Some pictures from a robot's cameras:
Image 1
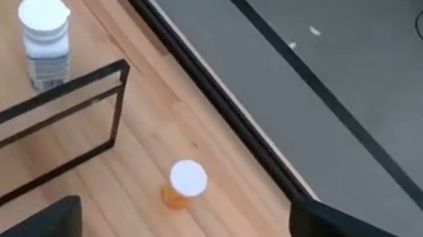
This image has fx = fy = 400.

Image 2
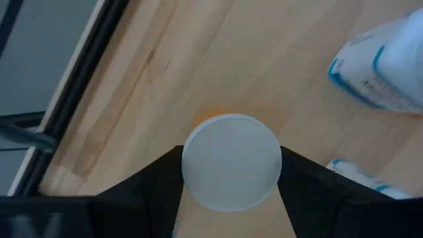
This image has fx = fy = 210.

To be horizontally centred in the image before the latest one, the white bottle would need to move right.
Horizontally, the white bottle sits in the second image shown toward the right.
